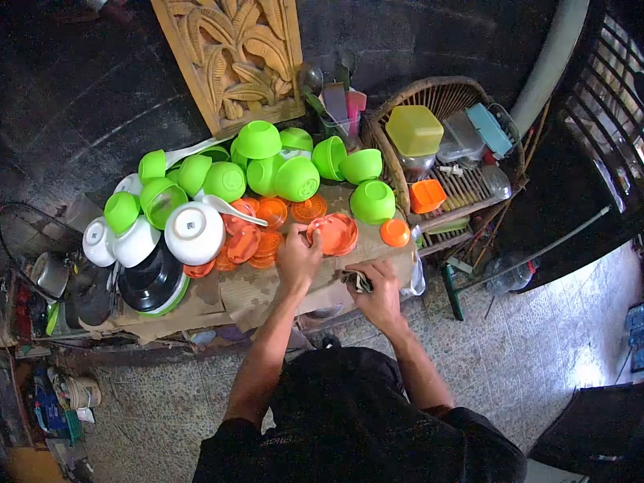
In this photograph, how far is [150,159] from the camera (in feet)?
1.59

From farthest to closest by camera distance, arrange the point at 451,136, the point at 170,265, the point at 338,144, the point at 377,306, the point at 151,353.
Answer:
the point at 151,353 > the point at 451,136 > the point at 338,144 > the point at 170,265 > the point at 377,306

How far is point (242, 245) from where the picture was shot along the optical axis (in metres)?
0.53

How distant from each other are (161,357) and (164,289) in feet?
3.99

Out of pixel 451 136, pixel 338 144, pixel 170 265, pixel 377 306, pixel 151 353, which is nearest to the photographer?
pixel 377 306

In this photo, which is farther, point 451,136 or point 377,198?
point 451,136

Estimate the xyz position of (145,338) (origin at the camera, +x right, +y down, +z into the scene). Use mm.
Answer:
(-529, 296, 561)

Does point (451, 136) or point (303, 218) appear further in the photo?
point (451, 136)

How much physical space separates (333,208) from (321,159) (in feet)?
0.39

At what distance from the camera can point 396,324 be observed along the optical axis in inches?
16.63

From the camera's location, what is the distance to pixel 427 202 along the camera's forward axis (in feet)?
1.93

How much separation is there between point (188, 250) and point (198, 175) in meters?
0.17

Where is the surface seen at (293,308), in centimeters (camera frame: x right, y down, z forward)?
(-5.1, 12.1, 43.3)

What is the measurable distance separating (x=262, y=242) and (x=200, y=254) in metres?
0.14

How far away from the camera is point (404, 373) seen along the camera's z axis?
1.361 feet

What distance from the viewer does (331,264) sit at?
530 millimetres

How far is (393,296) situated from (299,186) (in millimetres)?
296

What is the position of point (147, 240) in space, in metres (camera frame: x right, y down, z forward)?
(-0.409, -0.001, 0.478)

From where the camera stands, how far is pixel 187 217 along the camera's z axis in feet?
1.57

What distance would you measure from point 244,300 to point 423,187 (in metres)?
0.53

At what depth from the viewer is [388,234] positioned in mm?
535

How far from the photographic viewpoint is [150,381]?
47.03 inches
